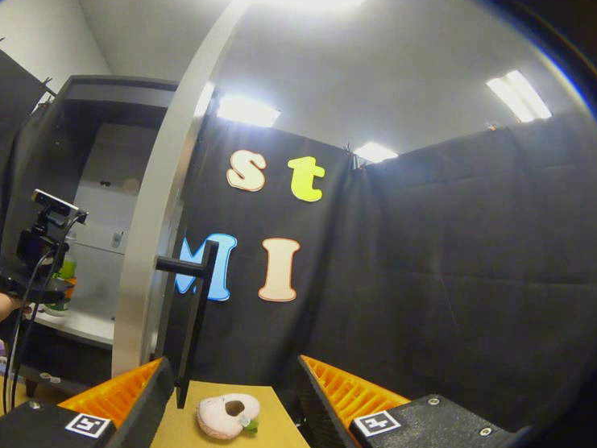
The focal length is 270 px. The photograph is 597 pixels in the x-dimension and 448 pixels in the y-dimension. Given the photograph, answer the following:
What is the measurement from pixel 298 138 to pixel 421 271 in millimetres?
1023

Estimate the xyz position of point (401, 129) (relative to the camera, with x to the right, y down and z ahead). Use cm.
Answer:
(119.9, -117.3, 252.0)

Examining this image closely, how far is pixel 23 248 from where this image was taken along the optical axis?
0.648 ft

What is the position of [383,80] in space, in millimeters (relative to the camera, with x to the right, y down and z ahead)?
(864, -1458, 1906)

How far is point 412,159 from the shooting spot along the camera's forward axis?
1039mm

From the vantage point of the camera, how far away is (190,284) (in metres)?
0.791

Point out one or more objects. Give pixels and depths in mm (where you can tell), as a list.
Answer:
- cabinet door (155, 217)
- small pink-and-white plush toy (228, 416): 419 mm

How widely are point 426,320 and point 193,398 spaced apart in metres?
0.758

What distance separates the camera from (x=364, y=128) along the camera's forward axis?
8.683ft

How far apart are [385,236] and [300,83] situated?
1954 millimetres

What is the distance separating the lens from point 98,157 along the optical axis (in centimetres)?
58.5

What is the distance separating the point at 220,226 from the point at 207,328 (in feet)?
1.438

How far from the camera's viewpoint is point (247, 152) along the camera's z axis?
1.203 metres

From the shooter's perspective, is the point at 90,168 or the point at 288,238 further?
the point at 288,238

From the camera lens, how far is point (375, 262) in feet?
3.172

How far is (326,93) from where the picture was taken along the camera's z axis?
2218 mm

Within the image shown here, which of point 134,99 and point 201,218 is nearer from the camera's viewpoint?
point 134,99

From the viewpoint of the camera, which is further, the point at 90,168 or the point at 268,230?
the point at 268,230
